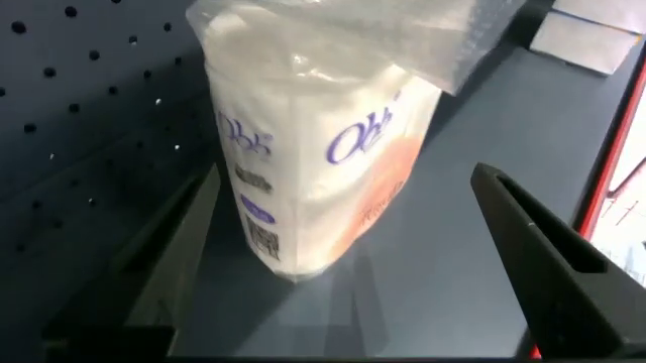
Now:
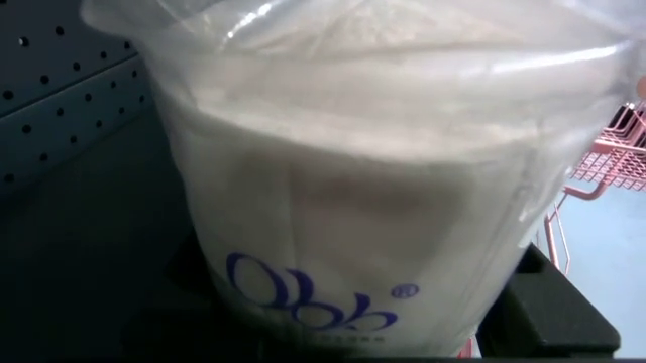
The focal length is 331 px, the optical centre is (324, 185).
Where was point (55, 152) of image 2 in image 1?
hidden
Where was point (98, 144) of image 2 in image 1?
hidden
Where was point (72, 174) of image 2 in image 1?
hidden
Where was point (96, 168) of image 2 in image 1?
hidden
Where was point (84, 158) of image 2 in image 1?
hidden
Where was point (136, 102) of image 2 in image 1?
hidden
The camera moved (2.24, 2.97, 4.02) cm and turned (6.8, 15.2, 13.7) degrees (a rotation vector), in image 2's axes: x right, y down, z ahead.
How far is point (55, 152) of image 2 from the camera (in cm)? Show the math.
Same point in image 1: hidden, so can't triangulate
Estimated depth ≈ 24.8 cm
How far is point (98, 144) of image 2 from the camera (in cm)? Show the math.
Same point in image 1: hidden, so can't triangulate
Estimated depth ≈ 27.5 cm
